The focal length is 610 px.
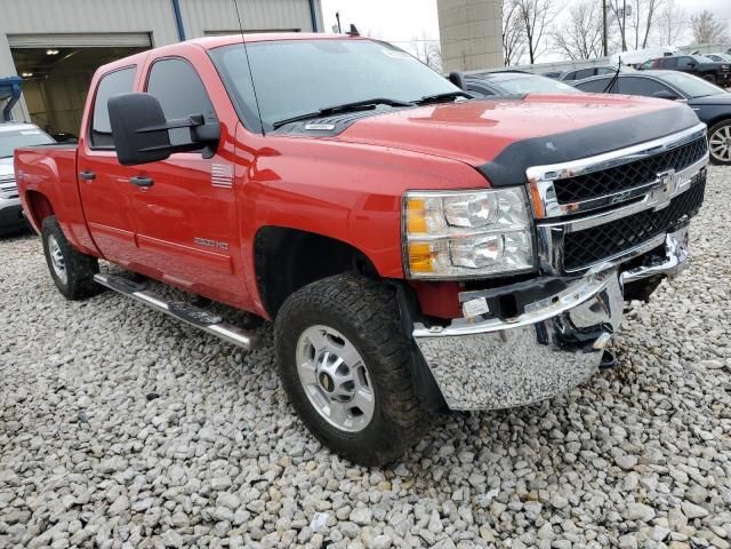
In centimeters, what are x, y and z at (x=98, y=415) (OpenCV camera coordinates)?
(-145, 77, 330)

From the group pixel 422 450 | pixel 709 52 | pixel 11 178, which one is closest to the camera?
pixel 422 450

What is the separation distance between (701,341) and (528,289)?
202 centimetres

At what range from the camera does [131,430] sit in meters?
3.12

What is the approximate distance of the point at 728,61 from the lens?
23062 millimetres

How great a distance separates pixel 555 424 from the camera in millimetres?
2797

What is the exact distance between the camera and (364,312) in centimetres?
228

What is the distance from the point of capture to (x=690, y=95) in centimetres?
891

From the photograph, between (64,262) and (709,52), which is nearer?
(64,262)

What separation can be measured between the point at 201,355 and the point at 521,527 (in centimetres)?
240

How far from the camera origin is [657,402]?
115 inches

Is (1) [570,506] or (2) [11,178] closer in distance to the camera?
(1) [570,506]

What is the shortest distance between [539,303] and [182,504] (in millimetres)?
1656

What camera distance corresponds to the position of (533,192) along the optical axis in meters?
1.99

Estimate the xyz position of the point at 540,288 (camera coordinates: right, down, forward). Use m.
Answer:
(0.60, 0.05, 2.07)

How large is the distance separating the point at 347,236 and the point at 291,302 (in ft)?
1.53

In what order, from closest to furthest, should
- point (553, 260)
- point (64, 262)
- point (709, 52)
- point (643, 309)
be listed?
point (553, 260) < point (643, 309) < point (64, 262) < point (709, 52)

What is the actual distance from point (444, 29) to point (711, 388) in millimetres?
42746

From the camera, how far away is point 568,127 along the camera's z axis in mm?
2184

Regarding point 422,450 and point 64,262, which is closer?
point 422,450

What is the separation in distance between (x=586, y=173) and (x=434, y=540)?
1409mm

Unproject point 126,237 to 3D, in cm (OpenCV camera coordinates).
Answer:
(-155, -24, 393)

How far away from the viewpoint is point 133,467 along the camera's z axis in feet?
9.18
